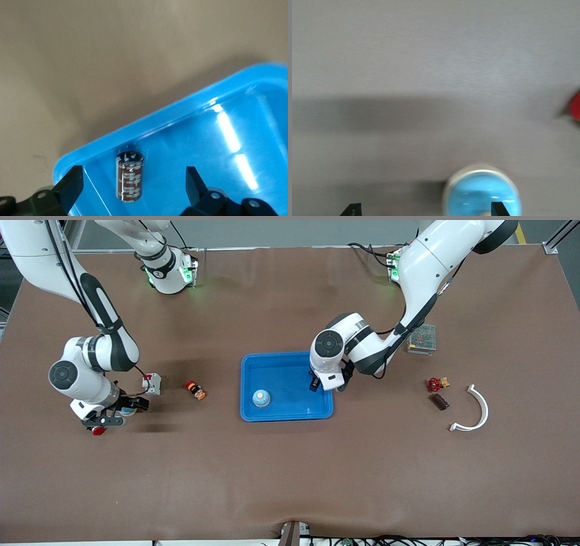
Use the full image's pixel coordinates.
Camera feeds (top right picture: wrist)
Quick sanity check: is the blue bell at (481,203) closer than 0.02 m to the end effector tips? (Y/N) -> N.
